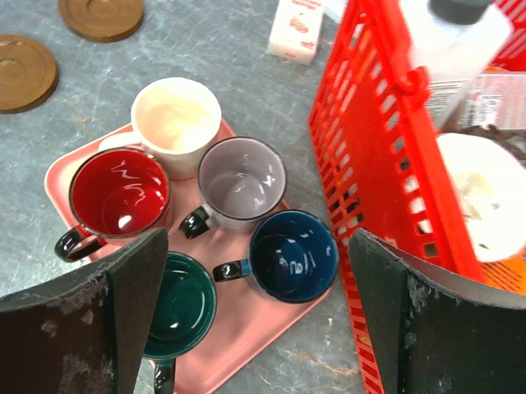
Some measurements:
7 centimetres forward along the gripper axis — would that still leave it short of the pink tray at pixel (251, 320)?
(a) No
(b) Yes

(a) No

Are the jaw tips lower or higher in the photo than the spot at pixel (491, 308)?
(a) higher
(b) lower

(a) higher

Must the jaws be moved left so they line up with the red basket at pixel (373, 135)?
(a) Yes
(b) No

(b) No

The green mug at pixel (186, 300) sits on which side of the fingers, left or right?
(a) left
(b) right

(a) left

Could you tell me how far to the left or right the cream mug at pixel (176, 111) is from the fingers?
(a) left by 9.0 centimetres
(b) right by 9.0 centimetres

(a) left by 9.0 centimetres

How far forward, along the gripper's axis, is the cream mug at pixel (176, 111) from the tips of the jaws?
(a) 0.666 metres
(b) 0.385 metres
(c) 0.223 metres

(c) 0.223 metres

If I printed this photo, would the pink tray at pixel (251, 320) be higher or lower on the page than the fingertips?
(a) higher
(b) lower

(b) lower

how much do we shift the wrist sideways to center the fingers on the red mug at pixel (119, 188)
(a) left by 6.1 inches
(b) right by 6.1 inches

(a) left by 6.1 inches

